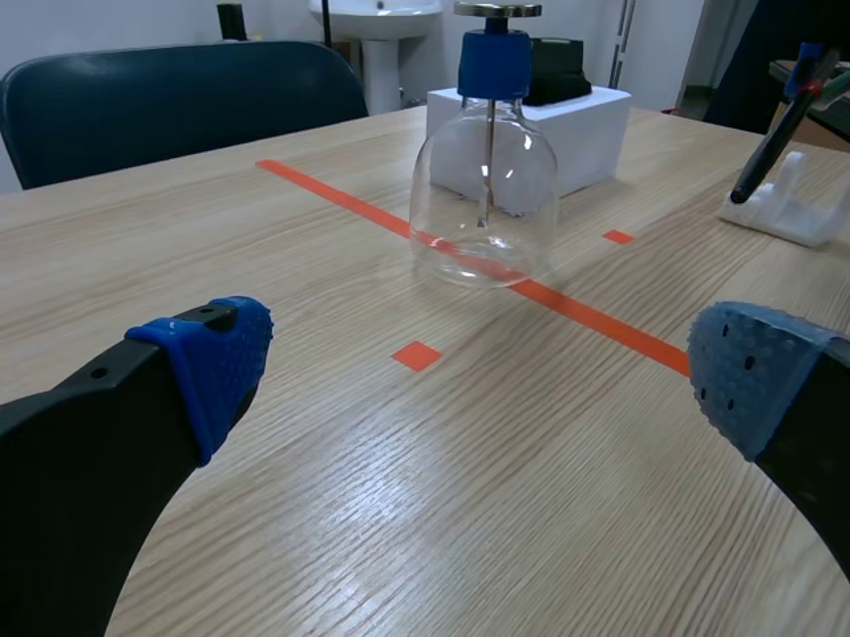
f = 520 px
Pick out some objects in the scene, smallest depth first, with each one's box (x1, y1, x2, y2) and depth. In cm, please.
- black device: [0, 297, 272, 637]; 6.6 cm
- black device: [688, 301, 850, 579]; 8.4 cm
- clear glass bottle: [410, 3, 558, 287]; 29.7 cm
- white plastic holder: [720, 151, 850, 248]; 41.0 cm
- white box: [426, 86, 631, 196]; 44.2 cm
- dark blue chair: [0, 42, 368, 188]; 52.3 cm

